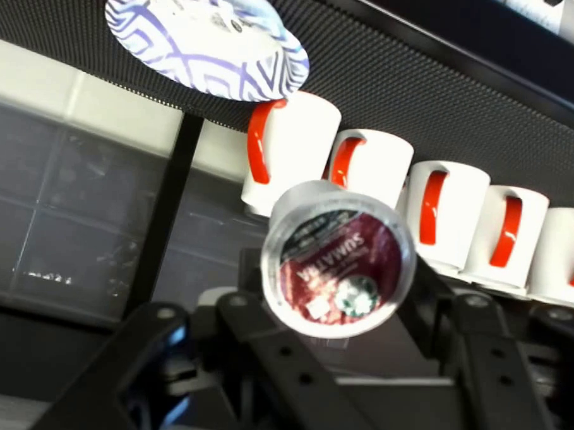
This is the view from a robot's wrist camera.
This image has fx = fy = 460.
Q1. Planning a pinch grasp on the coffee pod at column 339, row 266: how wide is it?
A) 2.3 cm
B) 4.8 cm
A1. B) 4.8 cm

